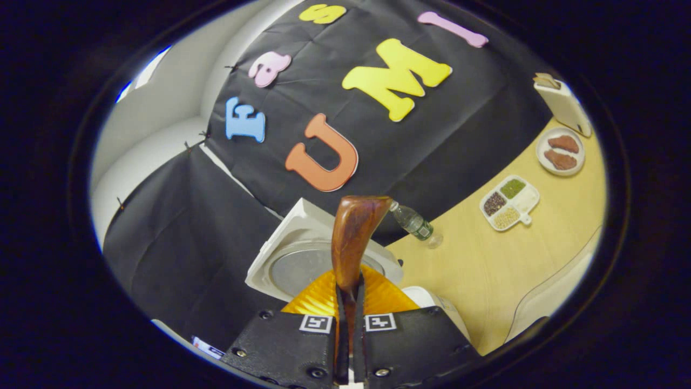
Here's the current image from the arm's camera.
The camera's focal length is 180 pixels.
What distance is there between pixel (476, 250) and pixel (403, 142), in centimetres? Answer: About 50.4 cm.
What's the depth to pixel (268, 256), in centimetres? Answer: About 21.6 cm.
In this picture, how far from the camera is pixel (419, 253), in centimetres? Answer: About 54.8 cm.
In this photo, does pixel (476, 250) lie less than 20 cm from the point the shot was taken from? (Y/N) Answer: N.
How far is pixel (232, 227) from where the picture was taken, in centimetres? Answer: About 87.8 cm.
